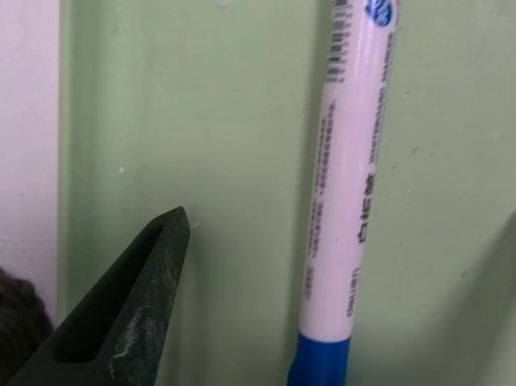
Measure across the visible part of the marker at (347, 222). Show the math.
Physical size ≈ 1.5 cm
Edges: (311, 218), (368, 225)
Size in the image = √((368 − 311)² + (225 − 218)²) = 57 px
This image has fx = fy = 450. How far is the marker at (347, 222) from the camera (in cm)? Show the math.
Distance = focal length × physical size ÷ size in the image = 450 × 1.5 ÷ 57 = 11.8 cm
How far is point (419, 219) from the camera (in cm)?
12.7
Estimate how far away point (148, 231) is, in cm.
10.7
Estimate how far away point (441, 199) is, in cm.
12.5
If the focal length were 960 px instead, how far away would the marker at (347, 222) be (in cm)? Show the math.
Distance = focal length × physical size ÷ size in the image = 960 × 1.5 ÷ 57 = 25.3 cm
